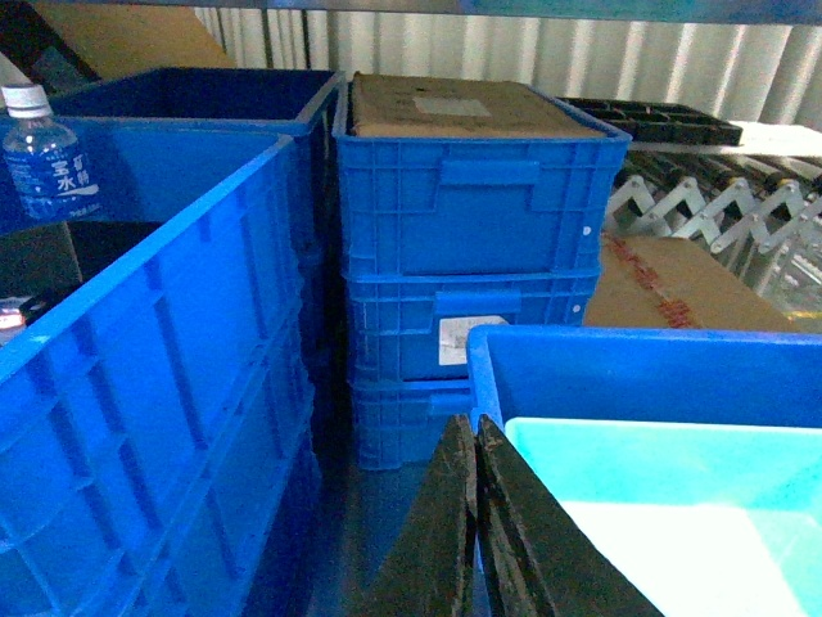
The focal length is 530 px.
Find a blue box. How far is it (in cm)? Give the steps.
Location: (432, 205)
Edges: (341, 182), (609, 194)
Span in the image = sqrt((609 - 341)^2 + (194 - 182)^2) = 268 px
True span ≈ 29.9 cm
Distance from the camera = focal length * true span / span in the image = 530 * 29.9 / 268 = 59.1 cm
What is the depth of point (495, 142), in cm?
53.1
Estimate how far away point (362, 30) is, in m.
1.369
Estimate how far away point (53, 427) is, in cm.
21.6
